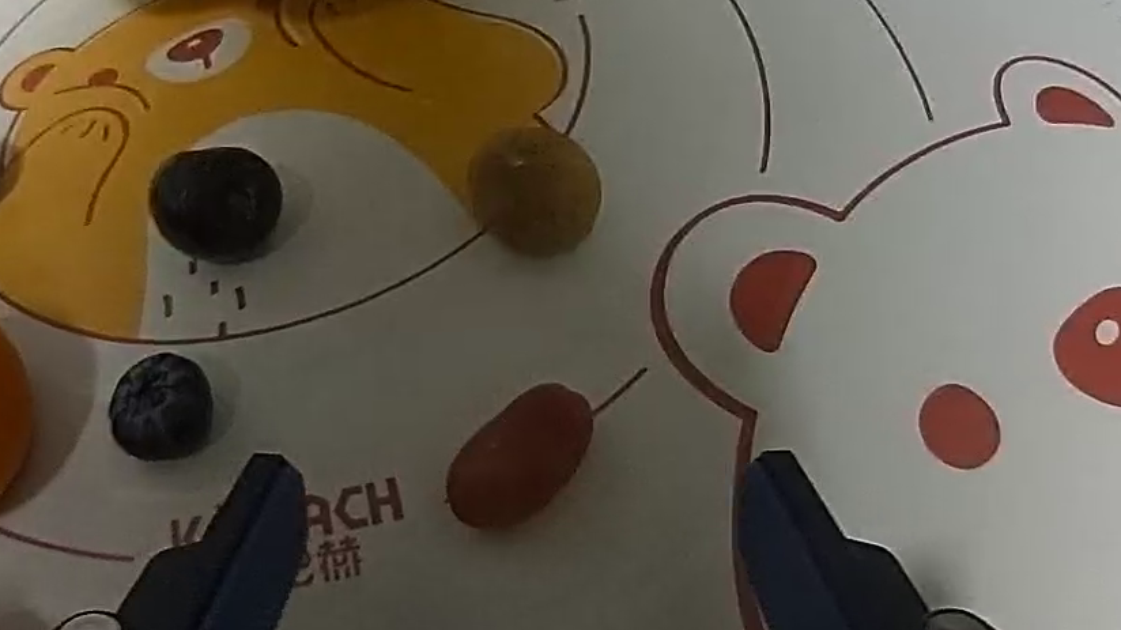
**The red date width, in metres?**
0.019

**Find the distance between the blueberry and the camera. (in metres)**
0.143

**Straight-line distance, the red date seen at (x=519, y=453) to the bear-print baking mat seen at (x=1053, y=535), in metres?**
0.110

